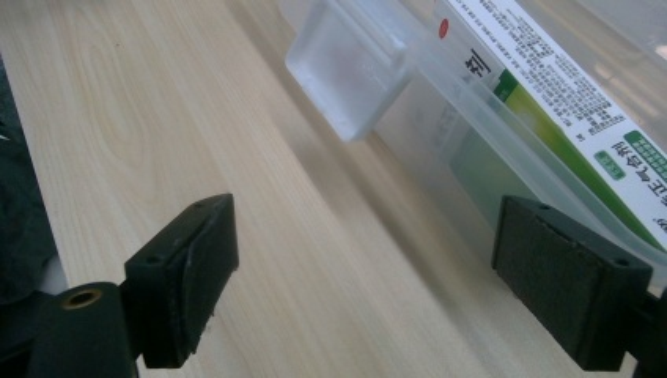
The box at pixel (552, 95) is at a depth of 13.3 cm.
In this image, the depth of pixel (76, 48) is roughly 27.8 cm.
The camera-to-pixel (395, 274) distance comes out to 20.4 cm.
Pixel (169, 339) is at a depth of 6.6 cm.
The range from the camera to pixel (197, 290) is 7.4 cm.
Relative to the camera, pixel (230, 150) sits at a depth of 23.9 cm.
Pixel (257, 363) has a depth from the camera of 18.7 cm.
